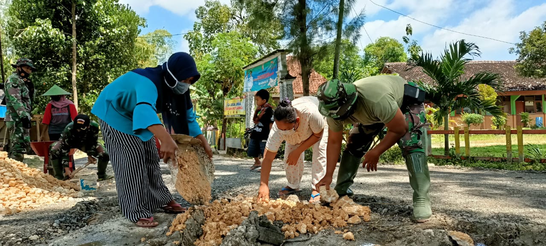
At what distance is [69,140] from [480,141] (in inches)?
569

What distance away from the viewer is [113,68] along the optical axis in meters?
16.8

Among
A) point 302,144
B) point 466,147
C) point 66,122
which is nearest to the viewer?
point 302,144

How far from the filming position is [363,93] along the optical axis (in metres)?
3.07

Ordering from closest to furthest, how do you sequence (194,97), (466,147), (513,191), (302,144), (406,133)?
(406,133)
(302,144)
(513,191)
(466,147)
(194,97)

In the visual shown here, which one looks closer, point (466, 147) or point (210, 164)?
point (210, 164)

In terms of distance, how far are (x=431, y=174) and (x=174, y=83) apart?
5583 millimetres

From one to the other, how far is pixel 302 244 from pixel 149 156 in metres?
1.63

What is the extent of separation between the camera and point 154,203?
3590 mm

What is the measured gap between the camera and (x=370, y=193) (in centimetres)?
486

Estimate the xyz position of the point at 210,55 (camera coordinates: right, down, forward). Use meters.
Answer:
(-2.68, -2.87, 16.56)

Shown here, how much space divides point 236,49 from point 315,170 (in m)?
12.7

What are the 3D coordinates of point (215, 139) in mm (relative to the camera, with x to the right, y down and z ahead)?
(-2354, 651, 15812)

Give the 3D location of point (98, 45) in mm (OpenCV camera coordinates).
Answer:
(-7332, -3250, 16297)

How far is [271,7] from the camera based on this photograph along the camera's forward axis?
10531 mm

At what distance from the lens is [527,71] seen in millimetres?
18641

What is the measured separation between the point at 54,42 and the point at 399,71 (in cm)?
1960

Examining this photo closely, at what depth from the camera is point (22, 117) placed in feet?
23.1

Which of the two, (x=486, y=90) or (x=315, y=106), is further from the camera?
(x=486, y=90)

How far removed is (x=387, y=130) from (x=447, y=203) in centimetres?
161

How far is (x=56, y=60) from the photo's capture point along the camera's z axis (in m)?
16.1

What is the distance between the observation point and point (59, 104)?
7.00 m

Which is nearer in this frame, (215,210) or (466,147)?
(215,210)
